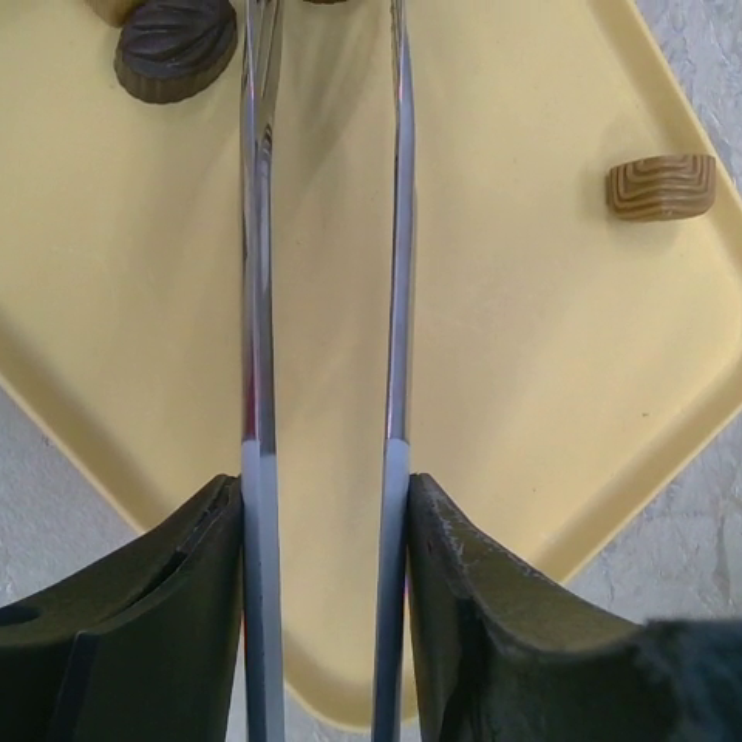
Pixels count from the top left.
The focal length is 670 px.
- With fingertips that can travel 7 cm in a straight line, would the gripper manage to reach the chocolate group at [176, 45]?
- Nope.
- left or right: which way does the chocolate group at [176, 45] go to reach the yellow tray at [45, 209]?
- Left.
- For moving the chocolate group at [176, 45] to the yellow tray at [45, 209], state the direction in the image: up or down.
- Down.
